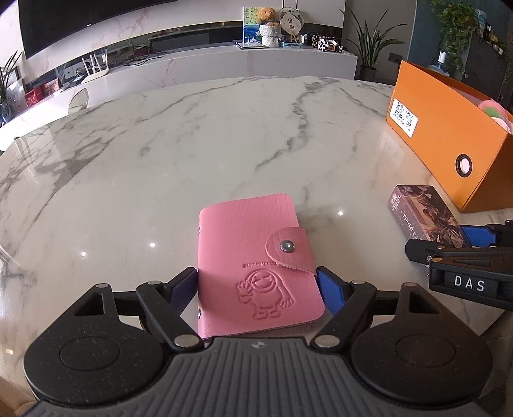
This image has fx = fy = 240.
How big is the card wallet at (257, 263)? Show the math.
Physical size: about 6.8 cm
Endpoints: (198, 273), (312, 255)
Size in the image = sqrt((312 - 198)^2 + (273 - 255)^2) = 115 px
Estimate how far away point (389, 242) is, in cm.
18.5
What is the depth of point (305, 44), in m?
1.38
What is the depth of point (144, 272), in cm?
16.7
